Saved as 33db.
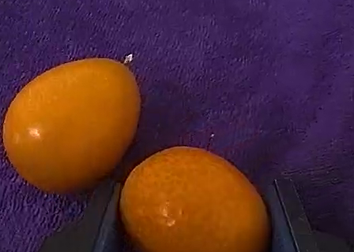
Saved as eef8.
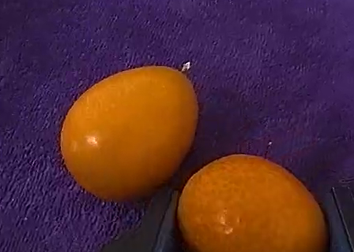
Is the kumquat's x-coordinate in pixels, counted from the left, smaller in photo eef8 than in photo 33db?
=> no
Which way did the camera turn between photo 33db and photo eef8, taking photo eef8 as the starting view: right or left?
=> right
